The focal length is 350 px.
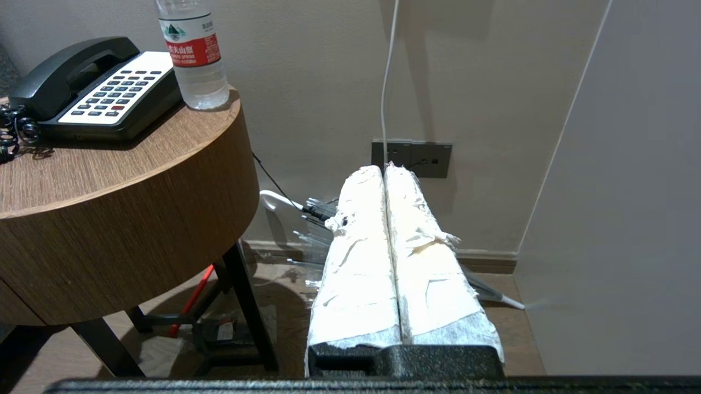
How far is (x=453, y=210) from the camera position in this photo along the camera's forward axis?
2.947 ft

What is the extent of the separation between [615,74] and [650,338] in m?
0.406

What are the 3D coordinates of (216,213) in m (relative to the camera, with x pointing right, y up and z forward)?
(-0.173, -0.020, 0.450)

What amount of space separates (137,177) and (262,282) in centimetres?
71.2

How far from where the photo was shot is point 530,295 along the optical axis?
88.0 centimetres

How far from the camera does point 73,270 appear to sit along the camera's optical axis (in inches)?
14.04

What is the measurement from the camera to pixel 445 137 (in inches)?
30.13

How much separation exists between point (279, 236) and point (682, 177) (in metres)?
0.860

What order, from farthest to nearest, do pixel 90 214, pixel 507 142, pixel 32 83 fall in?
pixel 507 142 → pixel 32 83 → pixel 90 214

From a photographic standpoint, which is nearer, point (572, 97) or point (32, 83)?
point (32, 83)

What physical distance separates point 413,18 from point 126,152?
1.649 feet

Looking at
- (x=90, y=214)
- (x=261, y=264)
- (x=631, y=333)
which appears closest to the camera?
(x=90, y=214)

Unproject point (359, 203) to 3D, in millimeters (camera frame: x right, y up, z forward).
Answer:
(2, -2, 99)

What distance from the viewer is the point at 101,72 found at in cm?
48.4

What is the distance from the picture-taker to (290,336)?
875 millimetres

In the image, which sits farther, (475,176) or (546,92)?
(475,176)

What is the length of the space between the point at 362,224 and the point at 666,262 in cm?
56.0

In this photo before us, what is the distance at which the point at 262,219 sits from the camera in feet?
3.213

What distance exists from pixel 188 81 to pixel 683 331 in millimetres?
716

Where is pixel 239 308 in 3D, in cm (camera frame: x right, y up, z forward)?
(-29.8, -29.3, 93.0)

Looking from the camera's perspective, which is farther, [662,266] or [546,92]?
[546,92]

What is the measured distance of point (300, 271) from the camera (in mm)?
1042

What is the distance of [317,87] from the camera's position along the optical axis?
2.350 ft
